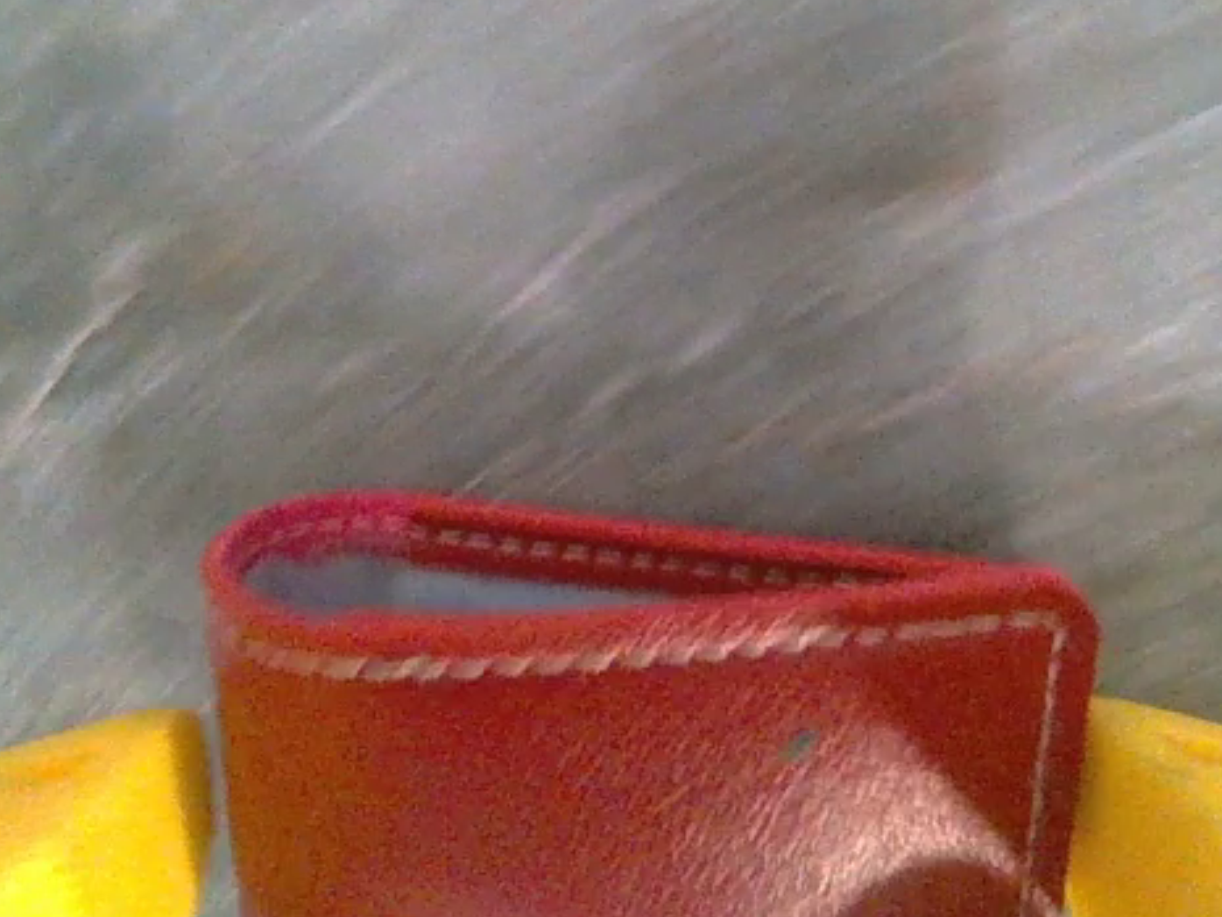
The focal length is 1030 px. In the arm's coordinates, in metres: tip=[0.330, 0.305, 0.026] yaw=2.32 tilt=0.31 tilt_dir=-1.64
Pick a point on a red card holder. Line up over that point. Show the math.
Red card holder: pixel (666, 765)
Where the gripper would land: (624, 750)
Error right in the picture ~ 0.007 m
Error up in the picture ~ 0.010 m
Picture right, in the arm's axes = (cos(yaw), sin(yaw)) = (cos(2.32), sin(2.32)) = (-0.681, 0.732)
Picture up, in the arm's axes = (-sin(yaw), cos(yaw)) = (-0.732, -0.681)
Move = error right * picture right + error up * picture up = 0.007 * (-0.681, 0.732) + 0.010 * (-0.732, -0.681) = (-0.012, -0.002) m
New position = tip + move = (0.330, 0.305) + (-0.012, -0.002) = (0.318, 0.303) m
Distance to move = sqrt((-0.012)**2 + (-0.002)**2) = 0.012 m
Lined up before moving (within 0.02 m)? 0.012 < 0.02, so yes
